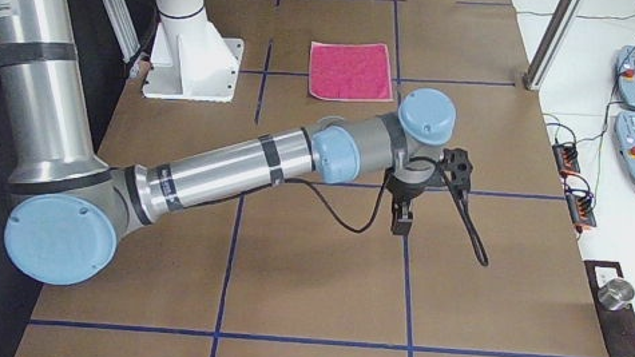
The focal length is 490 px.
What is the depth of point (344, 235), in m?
1.15
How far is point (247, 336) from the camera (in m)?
1.02
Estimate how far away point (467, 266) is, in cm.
111.2
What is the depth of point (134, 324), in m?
1.03
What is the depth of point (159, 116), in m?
1.37
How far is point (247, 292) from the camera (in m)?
1.08
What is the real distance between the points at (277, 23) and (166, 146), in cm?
59.8
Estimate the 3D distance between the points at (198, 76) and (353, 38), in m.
0.51
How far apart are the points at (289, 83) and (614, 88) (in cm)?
103.4
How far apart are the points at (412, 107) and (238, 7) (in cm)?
120.3
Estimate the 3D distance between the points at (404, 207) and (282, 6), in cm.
110.1
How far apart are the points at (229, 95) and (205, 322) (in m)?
0.67
